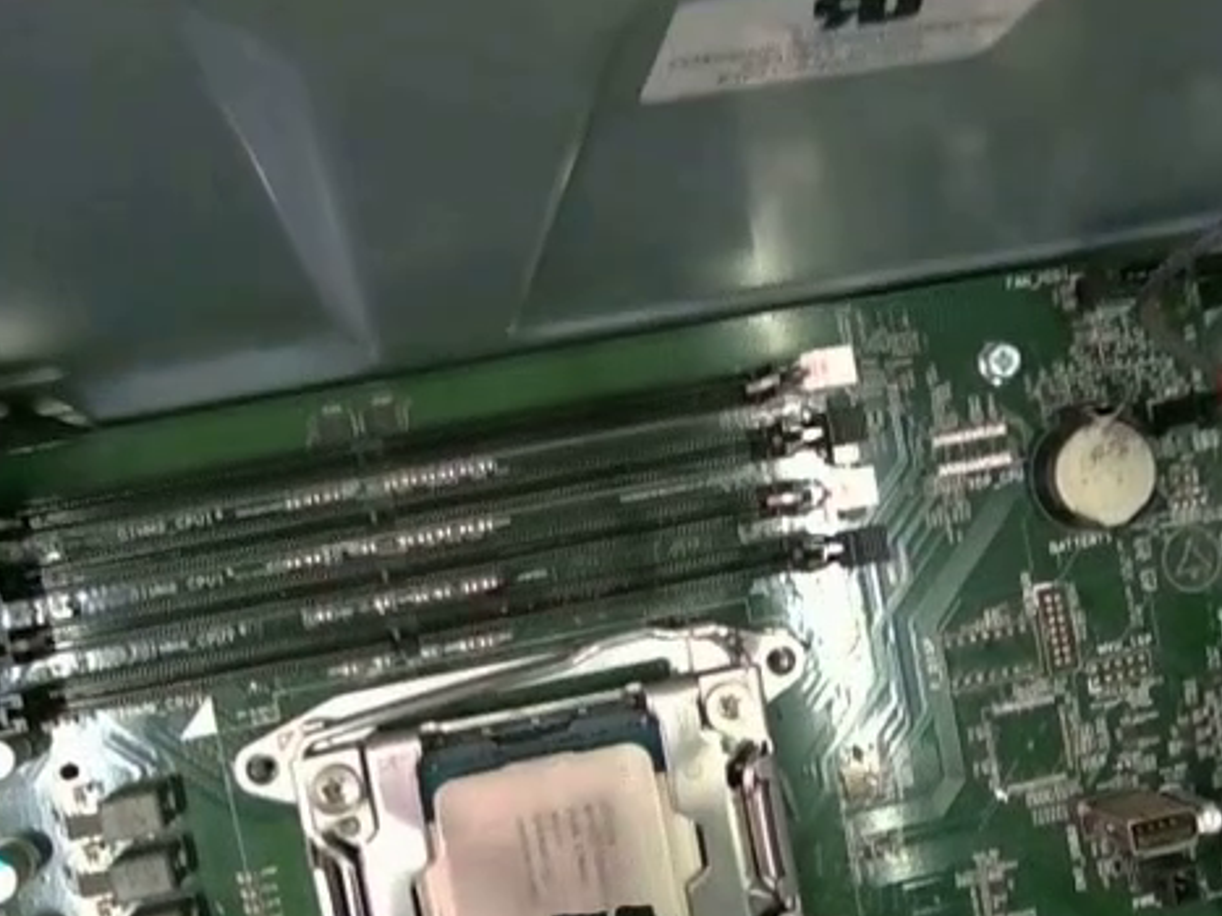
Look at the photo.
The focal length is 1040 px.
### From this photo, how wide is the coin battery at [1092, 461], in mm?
23 mm, roughly.

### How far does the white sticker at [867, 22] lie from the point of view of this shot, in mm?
Its depth is about 74 mm.

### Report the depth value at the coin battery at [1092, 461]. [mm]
Approximately 190 mm.

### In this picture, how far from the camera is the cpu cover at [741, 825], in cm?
It's about 18.4 cm away.

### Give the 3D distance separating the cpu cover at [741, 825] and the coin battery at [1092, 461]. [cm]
Estimated: 9.3 cm.

